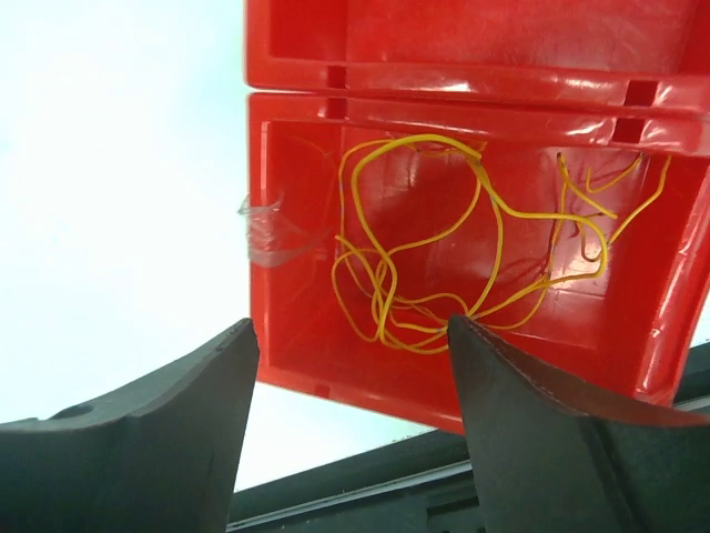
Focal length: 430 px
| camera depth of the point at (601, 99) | 5 inches. |
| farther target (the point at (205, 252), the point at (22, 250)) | The point at (22, 250). |
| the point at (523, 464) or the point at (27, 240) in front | The point at (523, 464). |
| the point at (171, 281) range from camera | 11 inches. |
